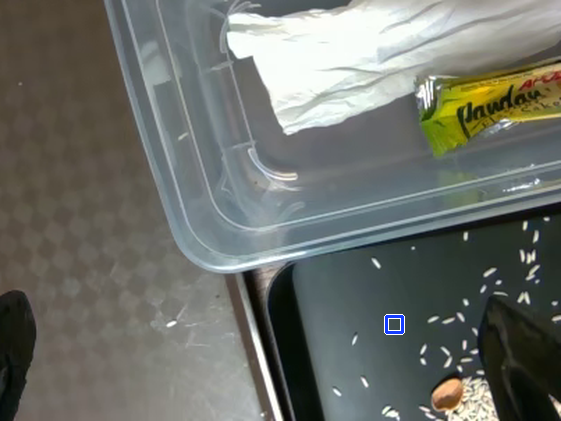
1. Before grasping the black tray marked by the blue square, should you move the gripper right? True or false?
true
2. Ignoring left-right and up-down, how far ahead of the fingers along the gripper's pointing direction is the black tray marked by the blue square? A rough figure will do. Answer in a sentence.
I'd say 13 cm.
